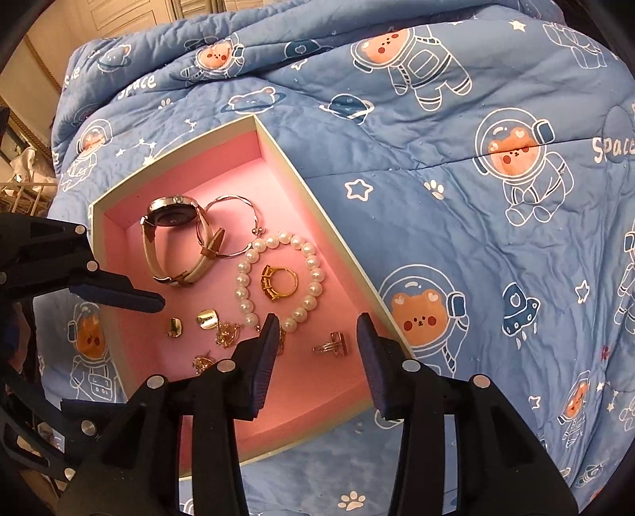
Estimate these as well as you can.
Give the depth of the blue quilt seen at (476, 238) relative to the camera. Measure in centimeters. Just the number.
17.7
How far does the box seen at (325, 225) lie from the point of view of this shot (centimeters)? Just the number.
13.1
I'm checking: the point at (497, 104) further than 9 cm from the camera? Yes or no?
yes
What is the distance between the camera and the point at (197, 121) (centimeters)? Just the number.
20.5
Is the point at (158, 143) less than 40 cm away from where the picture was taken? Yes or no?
yes
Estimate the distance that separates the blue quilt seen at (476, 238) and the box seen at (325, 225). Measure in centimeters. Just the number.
13.9
